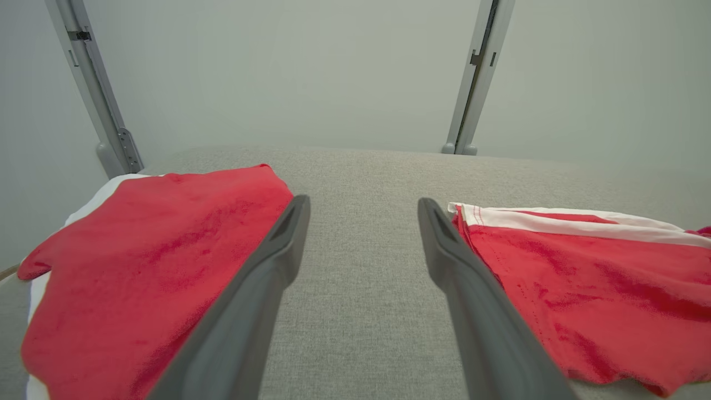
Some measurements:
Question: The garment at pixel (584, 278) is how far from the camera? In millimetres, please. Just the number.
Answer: 219

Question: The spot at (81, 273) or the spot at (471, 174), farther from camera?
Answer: spot at (471, 174)

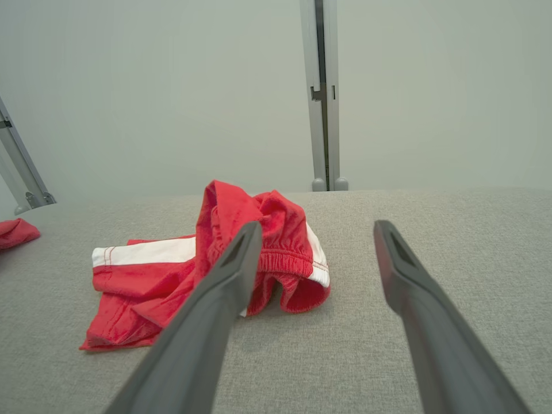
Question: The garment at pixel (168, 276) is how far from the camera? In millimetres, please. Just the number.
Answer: 275

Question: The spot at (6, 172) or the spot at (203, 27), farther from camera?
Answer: spot at (6, 172)

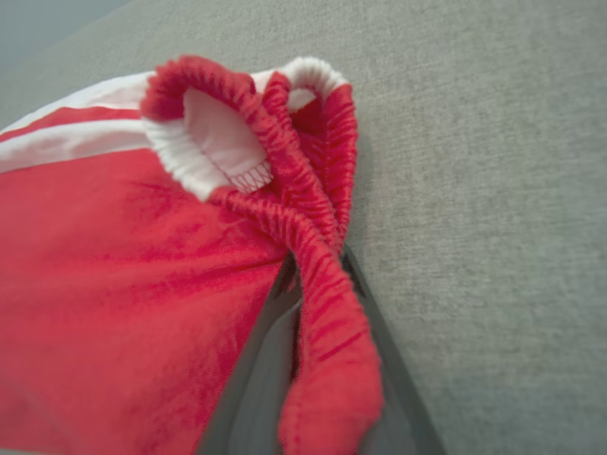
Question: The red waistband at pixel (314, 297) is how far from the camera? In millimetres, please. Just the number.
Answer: 77

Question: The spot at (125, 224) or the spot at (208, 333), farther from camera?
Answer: spot at (125, 224)

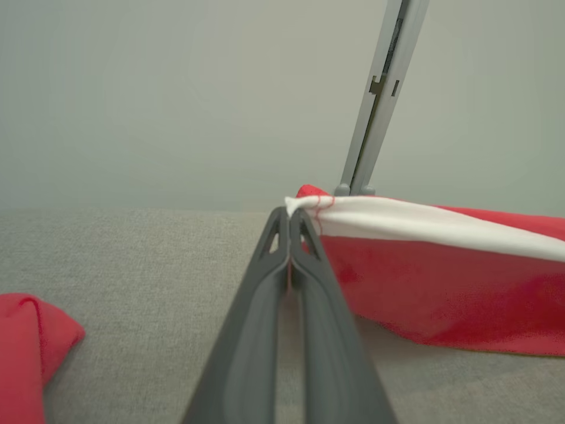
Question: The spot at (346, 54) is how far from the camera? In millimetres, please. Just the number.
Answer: 570

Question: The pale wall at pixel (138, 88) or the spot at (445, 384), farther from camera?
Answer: pale wall at pixel (138, 88)

